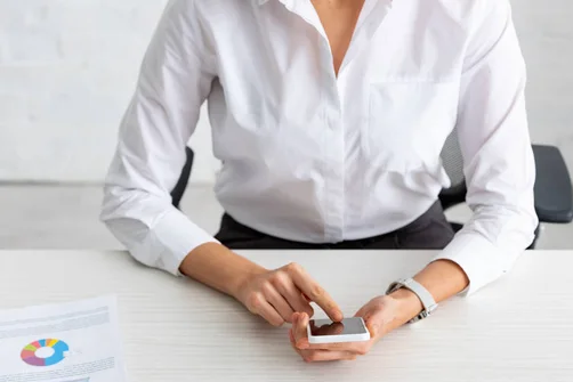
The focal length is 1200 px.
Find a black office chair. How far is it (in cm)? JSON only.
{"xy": [545, 184], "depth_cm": 166.1}
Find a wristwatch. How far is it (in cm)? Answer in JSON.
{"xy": [419, 293], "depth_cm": 138.3}
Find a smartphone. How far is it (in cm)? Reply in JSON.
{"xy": [338, 331], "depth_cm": 130.4}
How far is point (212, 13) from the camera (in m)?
1.461
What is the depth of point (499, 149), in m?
1.528
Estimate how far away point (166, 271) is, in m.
1.470
